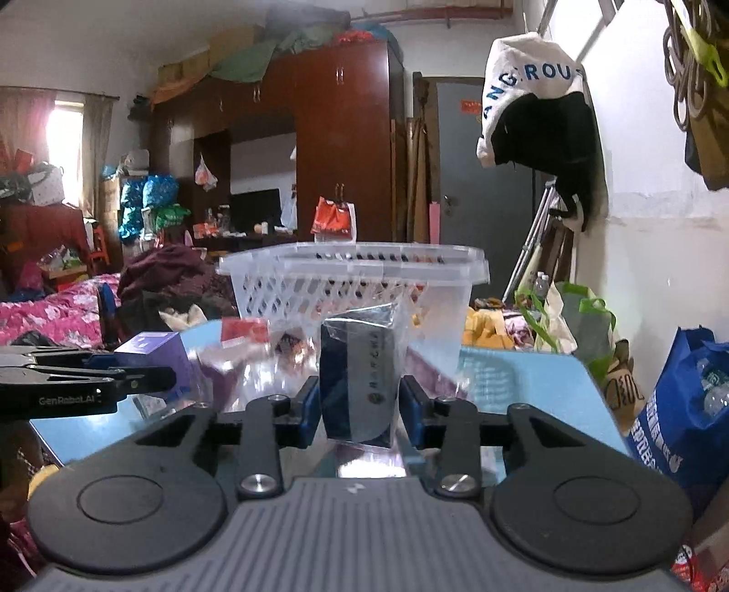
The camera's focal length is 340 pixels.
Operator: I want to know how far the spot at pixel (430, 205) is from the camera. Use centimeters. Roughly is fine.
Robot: 269 cm
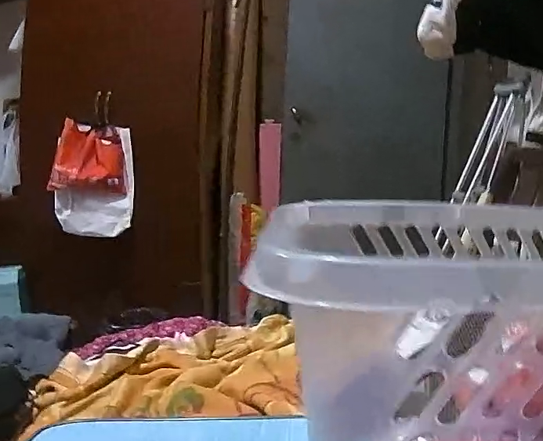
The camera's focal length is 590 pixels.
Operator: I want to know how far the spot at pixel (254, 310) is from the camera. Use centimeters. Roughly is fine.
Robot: 255 cm
